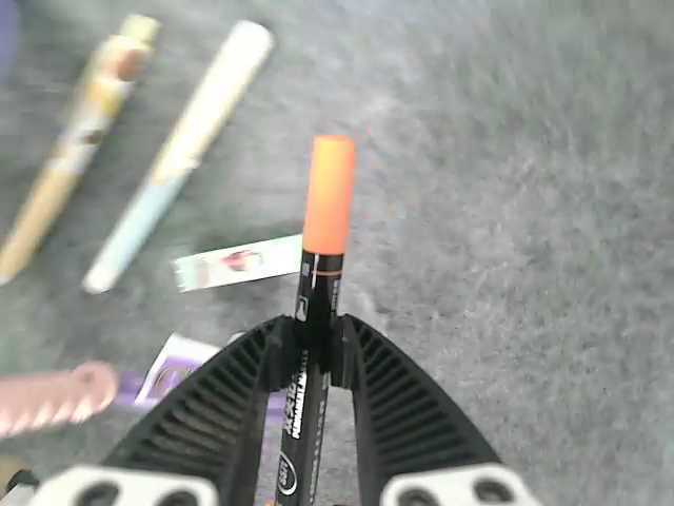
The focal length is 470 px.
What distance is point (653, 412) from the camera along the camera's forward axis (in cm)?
23.3

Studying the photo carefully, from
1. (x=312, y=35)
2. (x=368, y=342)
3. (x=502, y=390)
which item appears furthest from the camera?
(x=502, y=390)

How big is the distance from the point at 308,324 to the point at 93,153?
0.507 ft

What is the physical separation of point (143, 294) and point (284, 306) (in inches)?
2.73

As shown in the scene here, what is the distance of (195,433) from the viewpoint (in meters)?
0.09

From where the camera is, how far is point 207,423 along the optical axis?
9.0cm

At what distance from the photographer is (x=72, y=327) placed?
0.782 ft

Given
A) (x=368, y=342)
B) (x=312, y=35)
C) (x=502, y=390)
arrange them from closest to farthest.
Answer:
1. (x=368, y=342)
2. (x=312, y=35)
3. (x=502, y=390)

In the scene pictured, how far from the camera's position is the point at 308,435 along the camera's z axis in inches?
5.23

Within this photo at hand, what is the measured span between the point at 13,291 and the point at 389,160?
0.20m

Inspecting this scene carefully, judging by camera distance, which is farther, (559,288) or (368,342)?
(559,288)

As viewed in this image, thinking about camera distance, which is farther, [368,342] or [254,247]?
[254,247]

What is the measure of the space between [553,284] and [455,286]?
0.149 ft

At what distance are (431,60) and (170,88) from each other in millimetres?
116

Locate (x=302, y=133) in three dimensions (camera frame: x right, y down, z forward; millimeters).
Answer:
(-20, -54, 214)

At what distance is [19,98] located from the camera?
0.708 feet

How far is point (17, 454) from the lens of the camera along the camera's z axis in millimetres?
255

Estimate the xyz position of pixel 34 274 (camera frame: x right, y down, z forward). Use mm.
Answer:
(-154, 10, 233)

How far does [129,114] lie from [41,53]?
0.151 feet

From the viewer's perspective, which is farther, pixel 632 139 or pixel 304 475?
pixel 632 139

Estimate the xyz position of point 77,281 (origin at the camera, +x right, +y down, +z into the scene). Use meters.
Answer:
(-0.132, 0.014, 0.233)

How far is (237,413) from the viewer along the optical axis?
93mm

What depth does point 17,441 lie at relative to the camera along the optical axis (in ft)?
0.83
